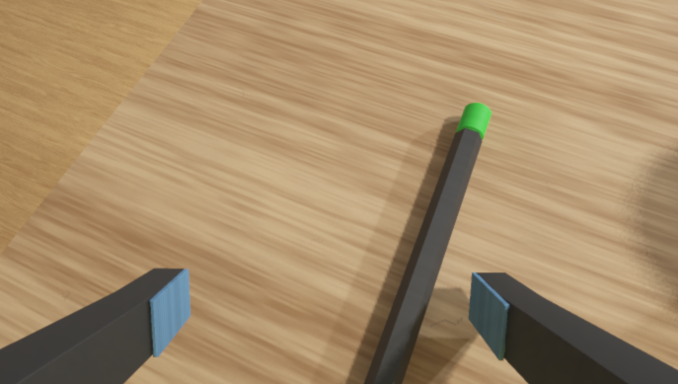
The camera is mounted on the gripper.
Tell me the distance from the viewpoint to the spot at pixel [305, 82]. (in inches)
7.3 in
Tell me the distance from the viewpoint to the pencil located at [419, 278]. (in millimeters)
134 mm
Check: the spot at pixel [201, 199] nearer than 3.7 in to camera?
no
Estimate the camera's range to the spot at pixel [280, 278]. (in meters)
0.146 m
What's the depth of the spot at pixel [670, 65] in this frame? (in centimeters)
18.1 cm
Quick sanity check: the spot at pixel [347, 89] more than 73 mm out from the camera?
yes
